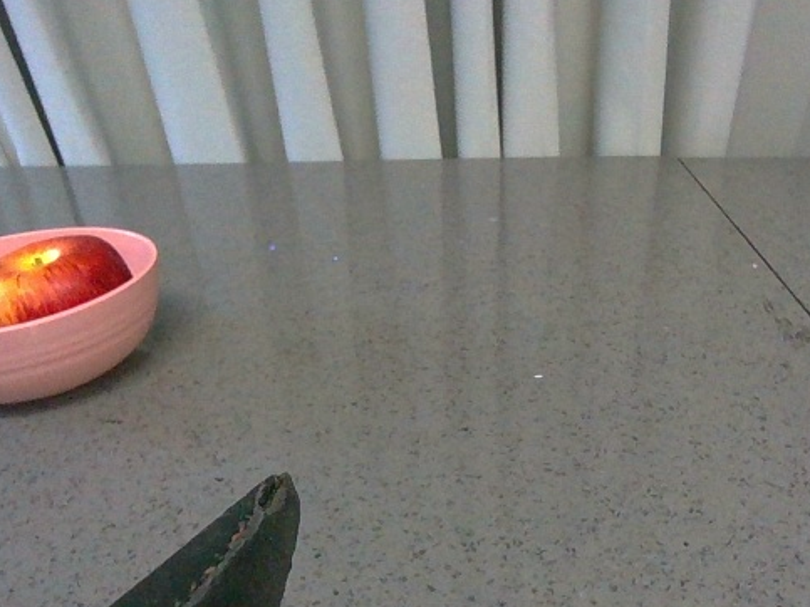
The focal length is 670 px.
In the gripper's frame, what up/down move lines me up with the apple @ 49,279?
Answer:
Move 7.0 cm down.
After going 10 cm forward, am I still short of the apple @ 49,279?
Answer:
Yep
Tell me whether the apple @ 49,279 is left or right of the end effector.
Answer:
I'd say left.
